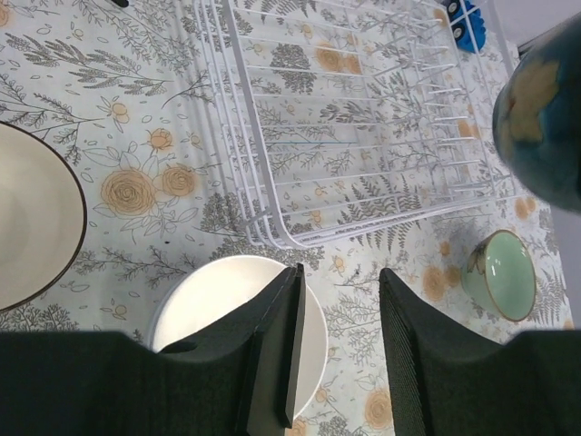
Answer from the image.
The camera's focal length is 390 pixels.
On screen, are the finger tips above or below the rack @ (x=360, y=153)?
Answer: Below.
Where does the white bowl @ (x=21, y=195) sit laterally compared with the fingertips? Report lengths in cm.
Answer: Left by 22.6 cm.
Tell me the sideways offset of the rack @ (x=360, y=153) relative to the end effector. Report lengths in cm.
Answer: Right by 2.1 cm.
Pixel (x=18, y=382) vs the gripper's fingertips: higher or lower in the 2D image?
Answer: Lower.
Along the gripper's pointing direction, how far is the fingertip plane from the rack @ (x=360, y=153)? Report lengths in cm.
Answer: 29.0 cm.
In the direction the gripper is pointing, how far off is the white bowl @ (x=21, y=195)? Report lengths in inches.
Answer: 4.2 in.
